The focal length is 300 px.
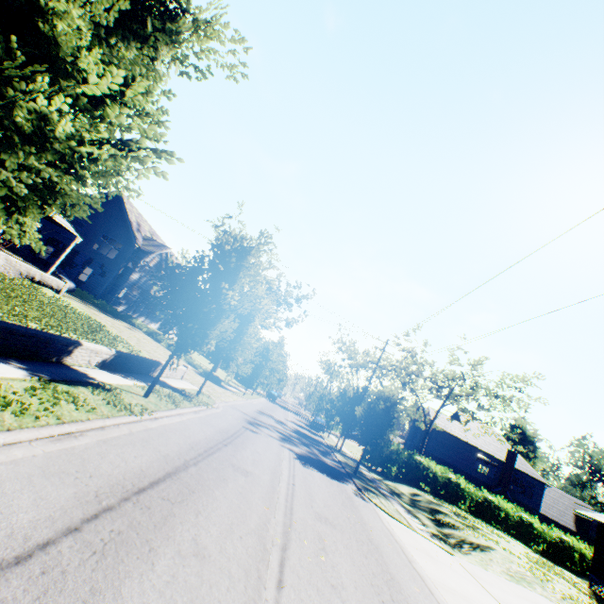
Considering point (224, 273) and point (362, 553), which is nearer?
point (362, 553)

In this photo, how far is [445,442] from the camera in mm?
39844

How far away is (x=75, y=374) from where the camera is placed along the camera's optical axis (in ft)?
29.9

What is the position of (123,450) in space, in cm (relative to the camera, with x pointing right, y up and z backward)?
(-370, -308, -625)

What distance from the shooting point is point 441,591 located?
788 cm

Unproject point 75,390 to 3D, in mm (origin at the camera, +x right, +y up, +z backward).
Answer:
(-5838, -2279, -7801)

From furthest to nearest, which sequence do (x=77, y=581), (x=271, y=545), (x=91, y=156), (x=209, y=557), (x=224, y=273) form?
(x=224, y=273), (x=271, y=545), (x=209, y=557), (x=91, y=156), (x=77, y=581)

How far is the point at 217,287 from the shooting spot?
11227 millimetres

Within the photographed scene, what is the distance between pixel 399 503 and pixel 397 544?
29.8 feet

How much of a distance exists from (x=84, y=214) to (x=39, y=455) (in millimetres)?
3763

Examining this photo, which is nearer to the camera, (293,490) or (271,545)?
(271,545)

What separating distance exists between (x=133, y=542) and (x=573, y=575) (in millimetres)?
37653

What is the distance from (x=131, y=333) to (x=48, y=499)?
2351 cm

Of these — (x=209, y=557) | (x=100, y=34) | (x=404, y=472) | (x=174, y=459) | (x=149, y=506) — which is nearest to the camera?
(x=100, y=34)

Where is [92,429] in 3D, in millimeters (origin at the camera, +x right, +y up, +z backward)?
(-4473, -2724, -6434)

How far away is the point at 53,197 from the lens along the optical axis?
3.86m

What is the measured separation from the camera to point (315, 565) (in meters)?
5.80

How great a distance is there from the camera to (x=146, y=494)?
514 cm

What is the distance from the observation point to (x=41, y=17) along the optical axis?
9.61 feet

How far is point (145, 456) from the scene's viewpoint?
6.54 metres

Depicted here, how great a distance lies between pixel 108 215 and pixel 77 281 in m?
7.84

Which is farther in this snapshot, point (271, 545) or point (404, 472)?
point (404, 472)

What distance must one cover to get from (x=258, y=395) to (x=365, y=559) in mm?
38960
